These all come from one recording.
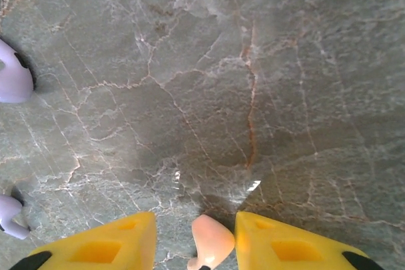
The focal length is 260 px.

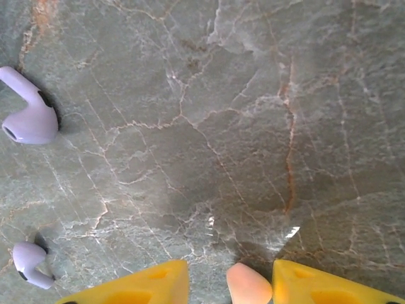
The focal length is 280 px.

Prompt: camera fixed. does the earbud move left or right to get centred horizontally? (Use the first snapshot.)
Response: right

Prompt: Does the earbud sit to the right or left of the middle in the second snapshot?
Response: left

